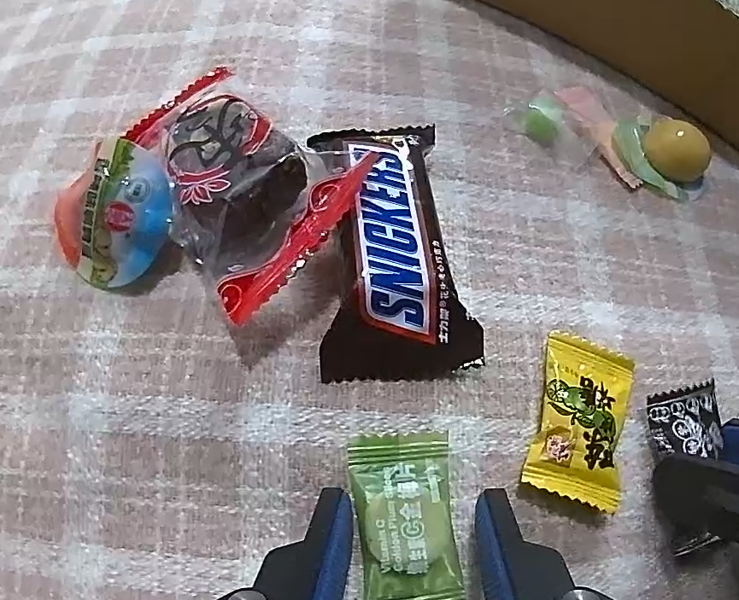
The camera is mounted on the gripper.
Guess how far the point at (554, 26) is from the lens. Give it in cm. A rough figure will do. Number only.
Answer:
21
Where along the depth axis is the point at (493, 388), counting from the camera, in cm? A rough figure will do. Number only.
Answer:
14
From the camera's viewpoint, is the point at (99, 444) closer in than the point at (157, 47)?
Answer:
Yes
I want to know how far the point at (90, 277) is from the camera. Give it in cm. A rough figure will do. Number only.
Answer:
14
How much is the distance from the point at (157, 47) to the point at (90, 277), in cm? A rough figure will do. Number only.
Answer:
11
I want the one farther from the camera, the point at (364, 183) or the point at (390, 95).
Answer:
point at (390, 95)
